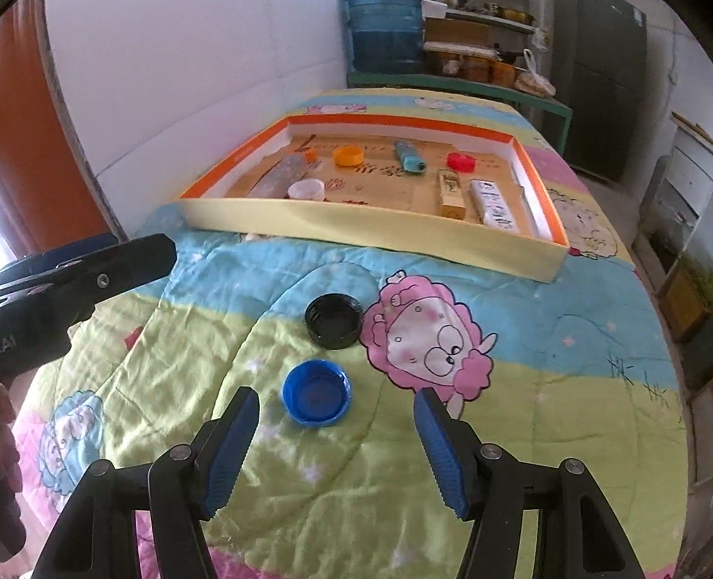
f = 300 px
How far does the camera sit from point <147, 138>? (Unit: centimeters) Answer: Looks like 24.8 centimeters.
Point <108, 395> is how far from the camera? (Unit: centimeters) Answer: The depth is 13.1 centimeters.
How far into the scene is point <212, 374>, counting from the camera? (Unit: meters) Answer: Approximately 0.144 meters.
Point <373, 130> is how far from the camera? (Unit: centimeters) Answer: Around 34.9 centimeters.
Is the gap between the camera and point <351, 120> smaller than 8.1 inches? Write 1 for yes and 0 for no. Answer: 0
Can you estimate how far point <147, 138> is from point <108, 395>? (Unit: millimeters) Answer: Approximately 279 millimeters.
